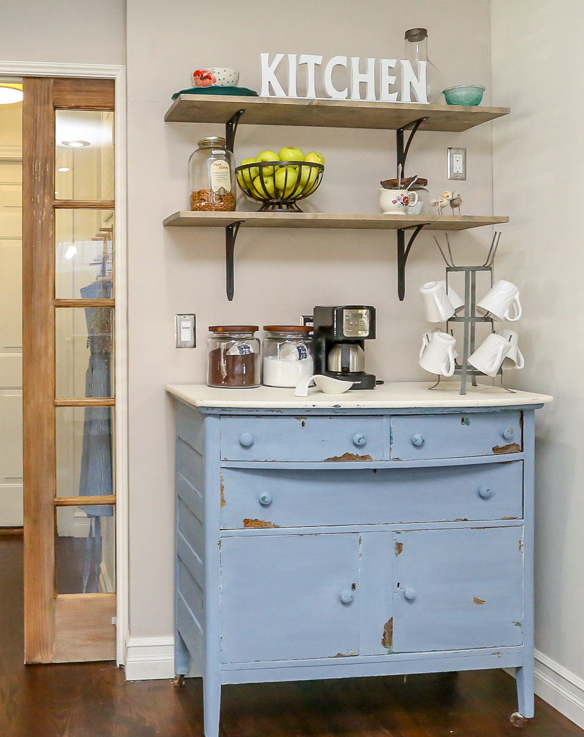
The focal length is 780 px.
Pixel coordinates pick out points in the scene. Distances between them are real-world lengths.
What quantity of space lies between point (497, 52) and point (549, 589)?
1.84 metres

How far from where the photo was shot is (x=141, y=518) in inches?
103

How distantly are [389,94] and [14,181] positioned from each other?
2787mm

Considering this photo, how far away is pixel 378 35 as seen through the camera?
8.89ft

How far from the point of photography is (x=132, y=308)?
258 centimetres

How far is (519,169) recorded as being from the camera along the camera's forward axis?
2.64 m

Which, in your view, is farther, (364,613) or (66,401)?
(66,401)

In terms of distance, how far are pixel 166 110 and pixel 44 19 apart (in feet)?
1.72

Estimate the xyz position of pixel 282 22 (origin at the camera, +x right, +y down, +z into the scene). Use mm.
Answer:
(-32, -1177, 2648)

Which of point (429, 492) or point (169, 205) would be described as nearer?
point (429, 492)

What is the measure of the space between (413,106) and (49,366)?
150 centimetres

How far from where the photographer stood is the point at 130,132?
2568 millimetres

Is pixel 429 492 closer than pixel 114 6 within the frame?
Yes

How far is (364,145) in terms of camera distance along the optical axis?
272 cm

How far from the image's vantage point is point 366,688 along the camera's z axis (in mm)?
2537

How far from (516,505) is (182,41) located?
1829 millimetres

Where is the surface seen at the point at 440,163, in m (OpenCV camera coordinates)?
(0.53, -0.73, 2.78)

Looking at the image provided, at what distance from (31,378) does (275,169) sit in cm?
111

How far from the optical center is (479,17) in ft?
9.11

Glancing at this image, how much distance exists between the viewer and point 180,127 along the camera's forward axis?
259cm

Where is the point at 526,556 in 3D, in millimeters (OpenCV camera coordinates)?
(675, 543, 2247)
